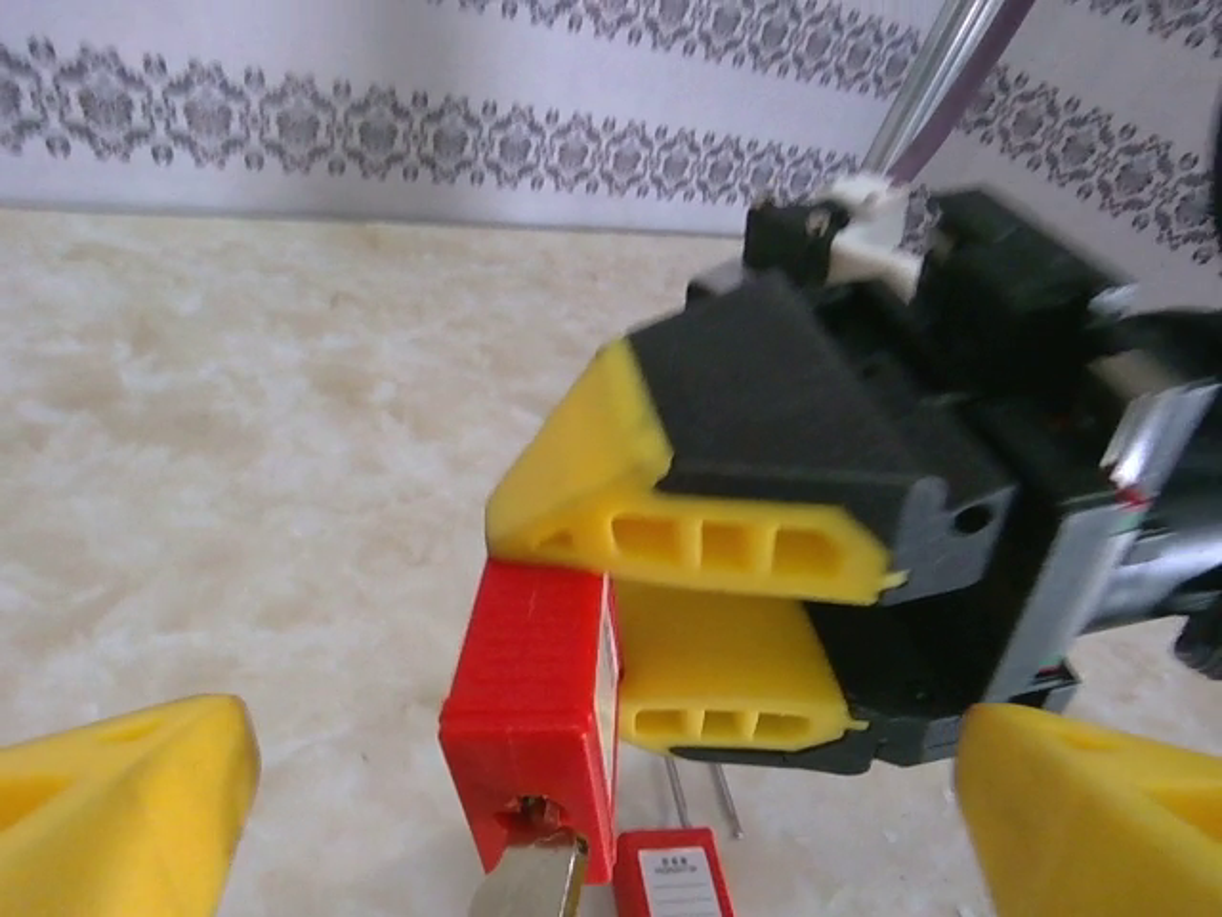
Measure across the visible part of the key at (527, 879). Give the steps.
True span ≈ 1.3 cm
Opposite edges: (485, 879), (583, 879)
Apparent span = 583 - 485 = 98 px
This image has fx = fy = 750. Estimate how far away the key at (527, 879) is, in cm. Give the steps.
Distance from the camera = focal length * true span / apparent span = 750 * 1.3 / 98 = 9.9 cm
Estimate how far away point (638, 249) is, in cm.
73.4
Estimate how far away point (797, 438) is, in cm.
10.5
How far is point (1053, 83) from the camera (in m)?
0.71
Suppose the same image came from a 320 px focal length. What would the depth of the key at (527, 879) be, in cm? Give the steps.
Distance from the camera = focal length * true span / apparent span = 320 * 1.3 / 98 = 4.2 cm
